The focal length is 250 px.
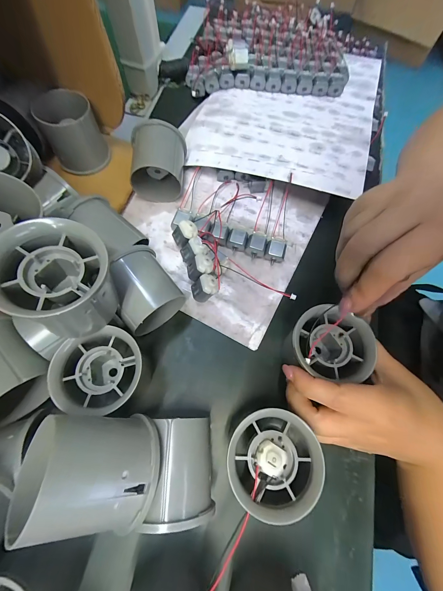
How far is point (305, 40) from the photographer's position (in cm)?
33.2

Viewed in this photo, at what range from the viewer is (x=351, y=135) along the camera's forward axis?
28.2 centimetres

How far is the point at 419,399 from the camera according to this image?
161mm

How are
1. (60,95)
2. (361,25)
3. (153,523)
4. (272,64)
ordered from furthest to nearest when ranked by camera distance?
(361,25)
(272,64)
(60,95)
(153,523)

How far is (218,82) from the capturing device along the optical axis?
31.2 centimetres

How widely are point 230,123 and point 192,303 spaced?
0.22 meters

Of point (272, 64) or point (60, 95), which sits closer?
point (60, 95)

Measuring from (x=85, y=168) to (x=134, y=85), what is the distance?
14.9cm

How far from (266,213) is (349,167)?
0.329 ft

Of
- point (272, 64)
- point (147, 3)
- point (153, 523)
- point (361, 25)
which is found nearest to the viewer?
point (153, 523)

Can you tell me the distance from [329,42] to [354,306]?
405 millimetres

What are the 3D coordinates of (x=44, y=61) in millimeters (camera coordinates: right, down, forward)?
(-159, -210, 221)

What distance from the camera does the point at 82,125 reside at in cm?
22.7

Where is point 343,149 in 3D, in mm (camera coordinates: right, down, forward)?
(136, -163, 273)

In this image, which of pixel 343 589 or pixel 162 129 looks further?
pixel 162 129

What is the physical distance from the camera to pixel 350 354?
17.4 centimetres

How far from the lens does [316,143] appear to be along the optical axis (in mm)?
275

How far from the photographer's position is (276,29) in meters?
0.34

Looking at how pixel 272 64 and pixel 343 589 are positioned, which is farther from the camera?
pixel 272 64

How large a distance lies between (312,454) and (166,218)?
0.24 metres

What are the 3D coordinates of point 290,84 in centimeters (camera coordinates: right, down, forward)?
(8.6, -26.4, 30.8)

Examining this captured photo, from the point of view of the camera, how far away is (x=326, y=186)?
25.2cm

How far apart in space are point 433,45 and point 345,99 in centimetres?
207.9
